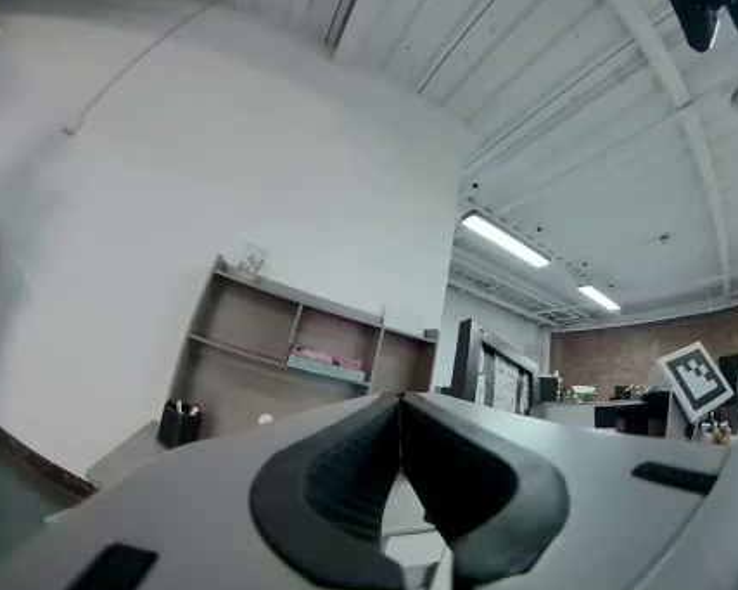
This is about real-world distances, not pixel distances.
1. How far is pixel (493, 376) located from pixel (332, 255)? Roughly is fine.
The straight-line distance between pixel (493, 376) and pixel (332, 255) is 1.0 m.
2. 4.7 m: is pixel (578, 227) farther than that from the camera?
no
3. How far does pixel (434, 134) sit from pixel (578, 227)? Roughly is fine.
Pixel (578, 227) and pixel (434, 134) are 2.2 m apart.
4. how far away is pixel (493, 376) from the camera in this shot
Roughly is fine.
Relative to the camera, pixel (493, 376) sits at a depth of 0.2 m.
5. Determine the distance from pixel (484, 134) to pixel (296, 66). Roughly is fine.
Pixel (484, 134) and pixel (296, 66) are 1.5 m apart.
